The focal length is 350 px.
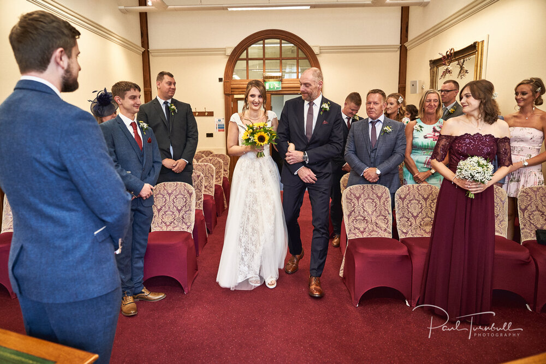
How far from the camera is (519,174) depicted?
12.9 ft

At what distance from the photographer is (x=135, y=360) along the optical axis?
7.92 ft

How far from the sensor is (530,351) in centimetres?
253

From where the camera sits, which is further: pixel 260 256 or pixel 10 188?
pixel 260 256

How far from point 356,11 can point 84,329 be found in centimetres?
960

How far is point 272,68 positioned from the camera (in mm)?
9305

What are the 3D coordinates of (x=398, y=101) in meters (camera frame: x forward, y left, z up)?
(5.42, -1.97, 1.26)

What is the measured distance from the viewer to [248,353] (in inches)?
98.2

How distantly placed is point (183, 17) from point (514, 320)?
939cm

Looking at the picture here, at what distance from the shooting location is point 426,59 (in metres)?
7.88

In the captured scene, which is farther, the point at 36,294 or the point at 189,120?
the point at 189,120

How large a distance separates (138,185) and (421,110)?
11.2ft

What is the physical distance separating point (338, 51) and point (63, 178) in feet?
29.6

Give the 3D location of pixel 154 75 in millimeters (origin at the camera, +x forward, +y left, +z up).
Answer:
(9414, 3219, 2914)

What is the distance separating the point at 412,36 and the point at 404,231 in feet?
22.8

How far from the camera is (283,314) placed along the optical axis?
3.04 m

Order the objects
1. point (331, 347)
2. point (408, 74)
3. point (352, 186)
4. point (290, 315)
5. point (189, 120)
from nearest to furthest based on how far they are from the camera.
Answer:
point (331, 347), point (290, 315), point (352, 186), point (189, 120), point (408, 74)

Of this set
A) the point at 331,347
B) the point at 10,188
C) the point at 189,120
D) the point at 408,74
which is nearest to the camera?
the point at 10,188

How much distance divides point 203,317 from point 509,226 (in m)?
3.66

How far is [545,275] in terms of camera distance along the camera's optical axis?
3029 millimetres

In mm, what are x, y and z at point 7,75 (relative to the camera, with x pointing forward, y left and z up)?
(4879, 3749, 1503)

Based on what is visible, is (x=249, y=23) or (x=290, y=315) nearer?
(x=290, y=315)

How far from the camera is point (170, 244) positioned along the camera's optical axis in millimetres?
3332
